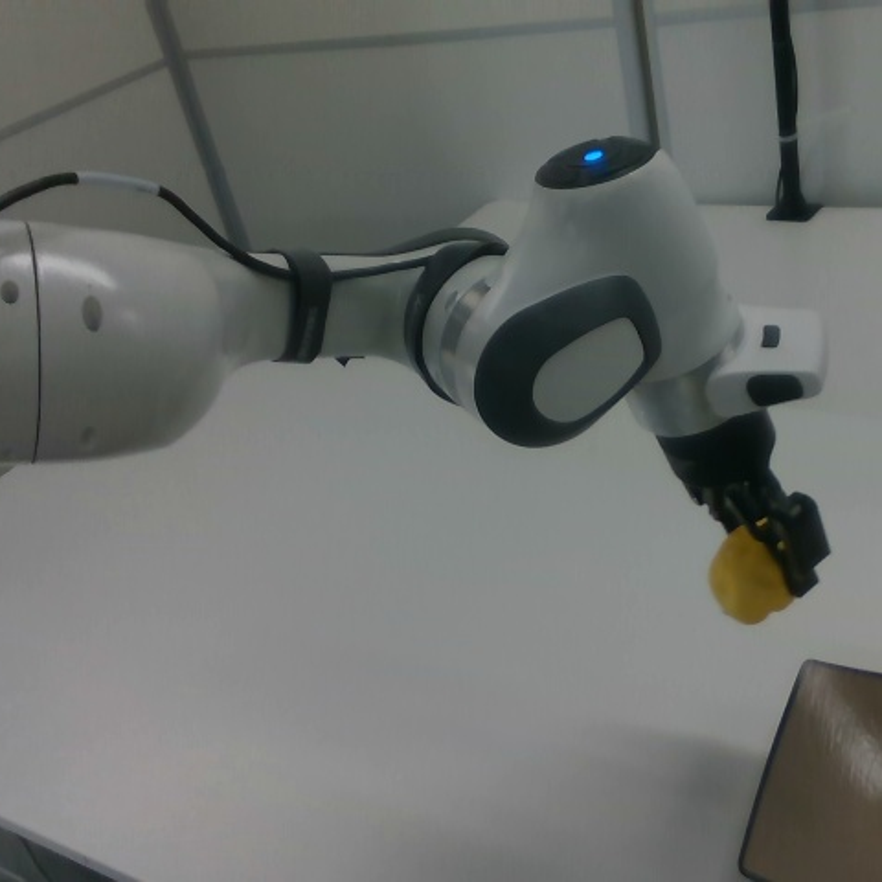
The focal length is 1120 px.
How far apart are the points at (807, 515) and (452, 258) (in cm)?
27.7
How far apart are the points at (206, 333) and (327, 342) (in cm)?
14.6
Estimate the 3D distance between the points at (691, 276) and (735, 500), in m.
0.184
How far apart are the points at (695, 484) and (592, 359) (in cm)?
16.3
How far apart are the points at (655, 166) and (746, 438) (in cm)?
19.2
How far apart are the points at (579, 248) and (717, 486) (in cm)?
20.4
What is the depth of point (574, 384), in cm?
60.5
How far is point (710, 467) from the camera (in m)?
0.715
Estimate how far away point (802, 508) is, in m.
0.715
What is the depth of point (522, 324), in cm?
59.3
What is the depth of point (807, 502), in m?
0.716
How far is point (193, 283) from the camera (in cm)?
51.4
